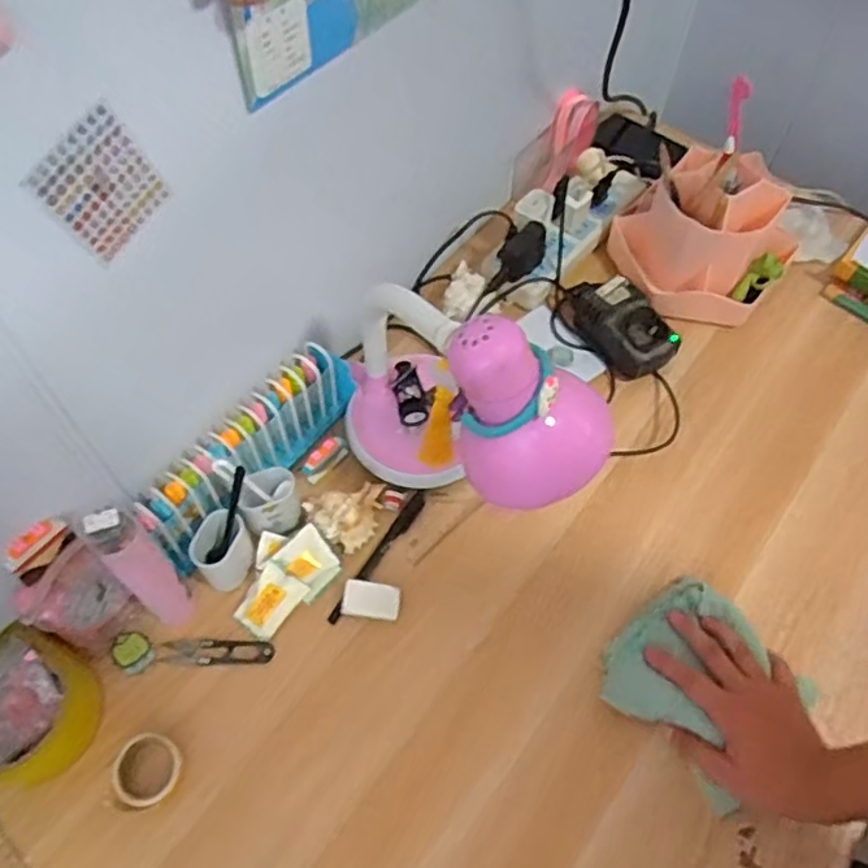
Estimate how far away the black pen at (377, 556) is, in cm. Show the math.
Opposite edges: (423, 491), (331, 624)
True size parallel to the image plane ~ 14.4 cm
Apparent size = sqrt((423 - 331)**2 + (624 - 491)**2) = 162 px
Focal length ~ 750 px
Distance from the camera = focal length * true size / apparent size = 750 * 14.4 / 162 = 66.7 cm
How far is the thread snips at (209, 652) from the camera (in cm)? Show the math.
Opposite edges: (160, 652), (275, 652)
True size parallel to the image plane ~ 9.5 cm
Apparent size = 275 - 160 = 115 px
Distance from the camera = focal length * true size / apparent size = 750 * 9.5 / 115 = 62.0 cm
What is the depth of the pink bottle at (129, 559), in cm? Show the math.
Opposite edges: (93, 511), (187, 618)
True size parallel to the image plane ~ 10.6 cm
Apparent size = sqrt((187 - 93)**2 + (618 - 511)**2) = 142 px
Distance from the camera = focal length * true size / apparent size = 750 * 10.6 / 142 = 56.0 cm
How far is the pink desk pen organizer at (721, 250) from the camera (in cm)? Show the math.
Opposite edges: (654, 307), (785, 185)
True size parallel to the image plane ~ 18.9 cm
Apparent size = sqrt((785 - 654)**2 + (307 - 185)**2) = 179 px
Distance from the camera = focal length * true size / apparent size = 750 * 18.9 / 179 = 79.2 cm
